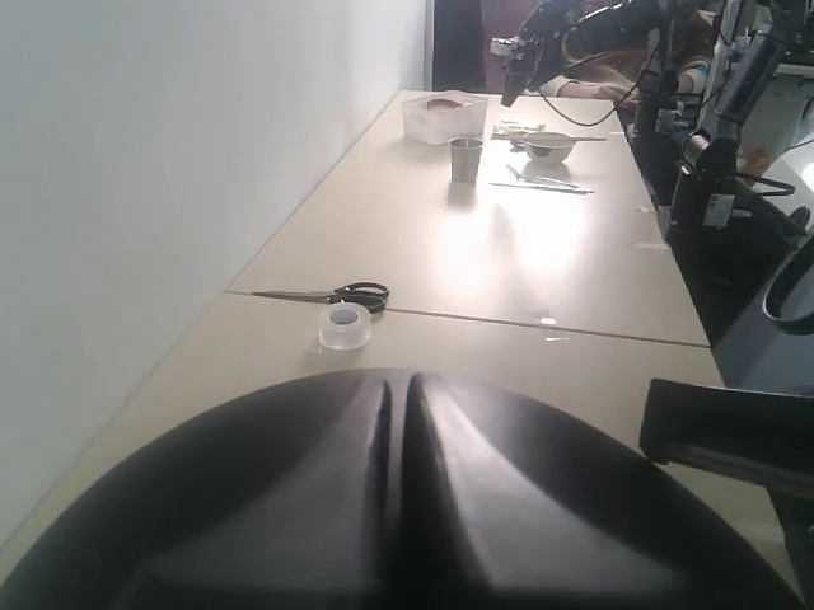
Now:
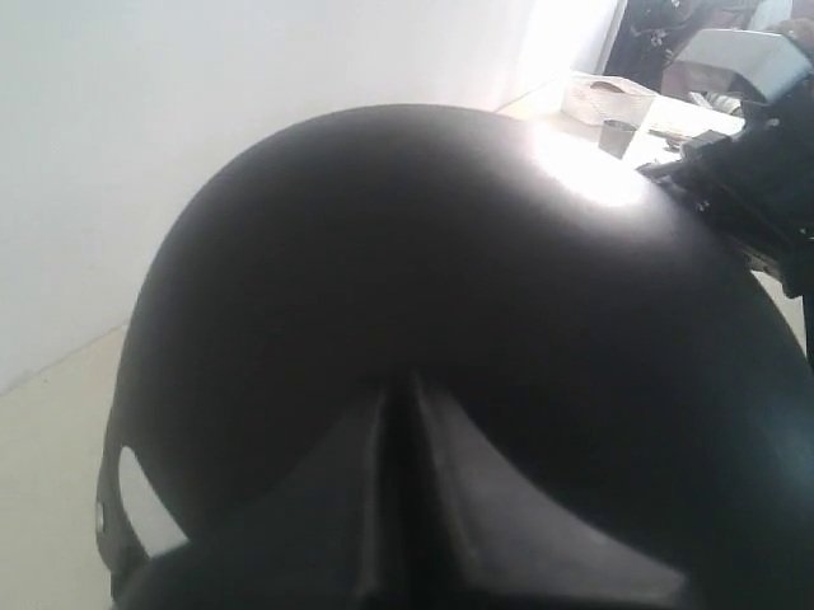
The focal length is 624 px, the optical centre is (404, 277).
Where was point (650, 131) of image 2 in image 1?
[494, 136]
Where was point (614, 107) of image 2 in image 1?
[454, 122]
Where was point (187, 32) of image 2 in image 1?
out of view
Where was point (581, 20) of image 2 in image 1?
[397, 43]
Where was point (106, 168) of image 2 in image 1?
out of view
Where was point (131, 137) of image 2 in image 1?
out of view
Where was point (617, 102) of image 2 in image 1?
[456, 116]
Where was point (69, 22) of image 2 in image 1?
out of view
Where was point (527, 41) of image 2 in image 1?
[352, 80]
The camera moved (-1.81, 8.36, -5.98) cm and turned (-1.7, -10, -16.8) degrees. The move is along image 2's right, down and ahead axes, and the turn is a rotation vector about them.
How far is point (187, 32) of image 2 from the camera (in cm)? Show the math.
Match in image 1: out of view, so can't triangulate
Depth by eye ≈ 59.5 cm
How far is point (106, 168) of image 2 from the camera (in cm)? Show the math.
Match in image 1: out of view, so can't triangulate
Depth by eye ≈ 57.9 cm
